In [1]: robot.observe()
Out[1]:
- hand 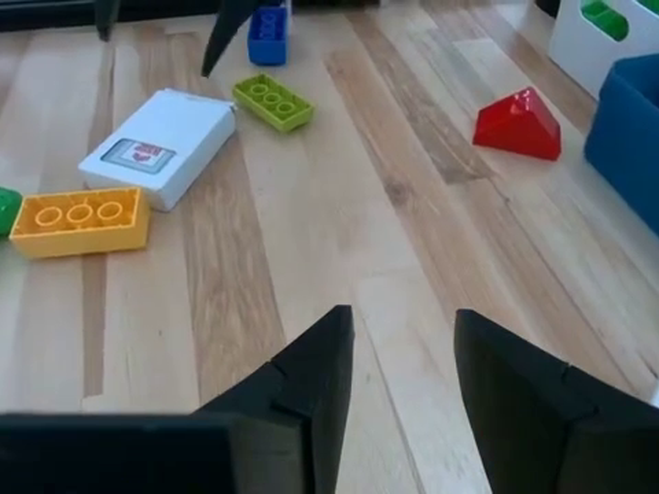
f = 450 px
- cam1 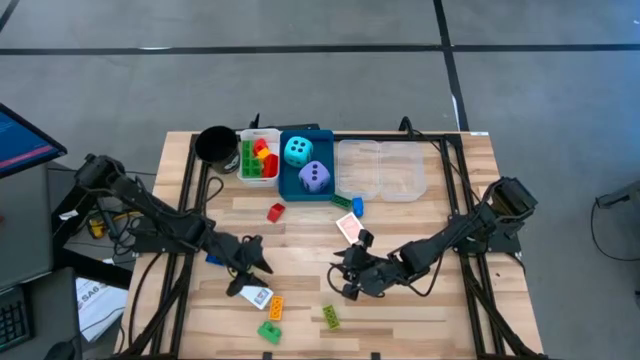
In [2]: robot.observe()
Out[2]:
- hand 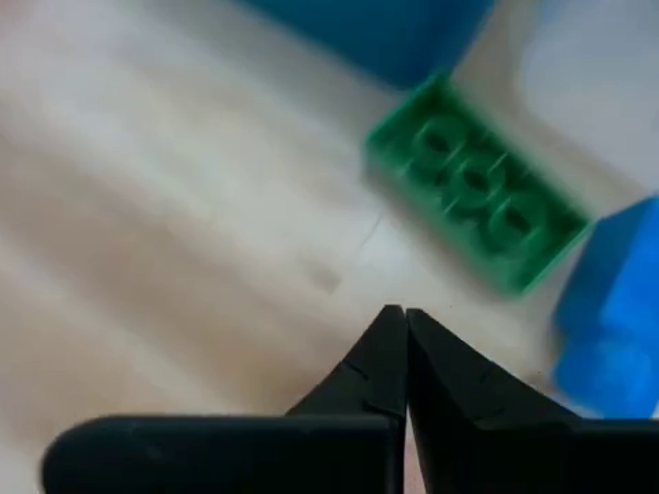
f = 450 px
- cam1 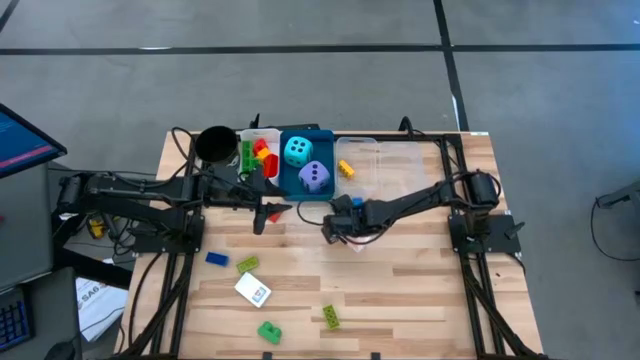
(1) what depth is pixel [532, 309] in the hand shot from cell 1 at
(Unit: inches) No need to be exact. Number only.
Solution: 10
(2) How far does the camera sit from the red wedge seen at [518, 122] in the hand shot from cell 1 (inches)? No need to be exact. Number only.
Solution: 12
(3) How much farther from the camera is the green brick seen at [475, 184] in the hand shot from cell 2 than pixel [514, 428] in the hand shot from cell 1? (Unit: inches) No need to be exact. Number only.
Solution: 2
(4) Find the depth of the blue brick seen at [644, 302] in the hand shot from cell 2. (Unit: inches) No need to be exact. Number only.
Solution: 4
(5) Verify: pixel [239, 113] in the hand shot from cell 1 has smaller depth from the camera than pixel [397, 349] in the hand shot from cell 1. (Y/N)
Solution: N.
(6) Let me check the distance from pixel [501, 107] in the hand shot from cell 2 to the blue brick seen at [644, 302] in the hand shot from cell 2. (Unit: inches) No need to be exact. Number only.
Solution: 3
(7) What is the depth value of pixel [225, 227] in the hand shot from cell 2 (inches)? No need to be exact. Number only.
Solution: 6
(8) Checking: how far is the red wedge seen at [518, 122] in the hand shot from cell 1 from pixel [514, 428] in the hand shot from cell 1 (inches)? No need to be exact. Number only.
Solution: 11
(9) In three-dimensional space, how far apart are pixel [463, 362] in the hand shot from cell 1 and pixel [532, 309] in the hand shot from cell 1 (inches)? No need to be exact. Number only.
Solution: 7
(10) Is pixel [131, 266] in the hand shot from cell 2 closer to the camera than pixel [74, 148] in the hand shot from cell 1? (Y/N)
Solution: Y.
